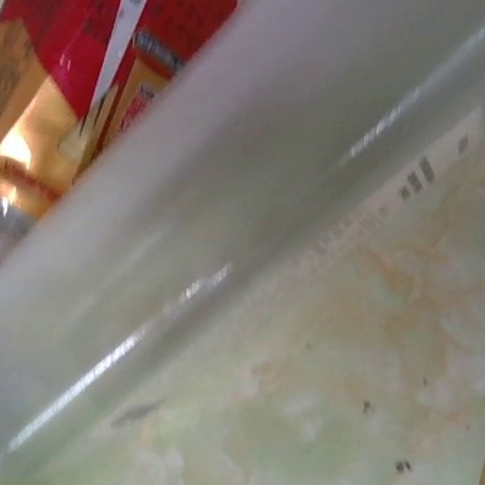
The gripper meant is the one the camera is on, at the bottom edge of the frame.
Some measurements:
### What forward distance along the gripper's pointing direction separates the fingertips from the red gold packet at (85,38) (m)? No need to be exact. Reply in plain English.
The fingertips would draw even with the red gold packet at (85,38) after a forward move of 0.10 meters.

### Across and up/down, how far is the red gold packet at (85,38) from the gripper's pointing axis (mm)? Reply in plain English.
In gripper coordinates, pointing the fingers straight at the red gold packet at (85,38) calls for a shift of 30 millimeters left and 62 millimeters up.

